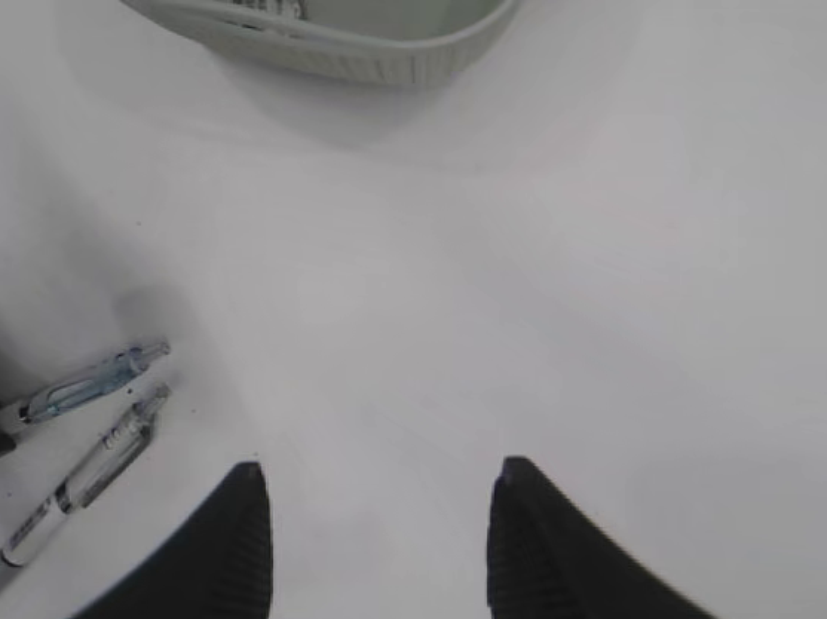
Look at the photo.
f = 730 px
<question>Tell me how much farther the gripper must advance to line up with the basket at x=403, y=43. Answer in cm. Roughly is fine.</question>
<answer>11 centimeters</answer>
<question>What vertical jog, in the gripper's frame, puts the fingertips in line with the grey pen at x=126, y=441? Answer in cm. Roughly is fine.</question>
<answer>down by 9 centimeters</answer>
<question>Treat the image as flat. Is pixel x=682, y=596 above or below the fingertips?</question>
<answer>below</answer>
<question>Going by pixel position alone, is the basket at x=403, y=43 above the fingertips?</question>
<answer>yes</answer>
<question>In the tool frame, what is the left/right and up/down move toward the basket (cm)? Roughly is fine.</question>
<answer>right by 1 centimeter, then up by 6 centimeters</answer>
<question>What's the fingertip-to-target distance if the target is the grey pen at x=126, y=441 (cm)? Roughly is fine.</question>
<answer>21 centimeters</answer>
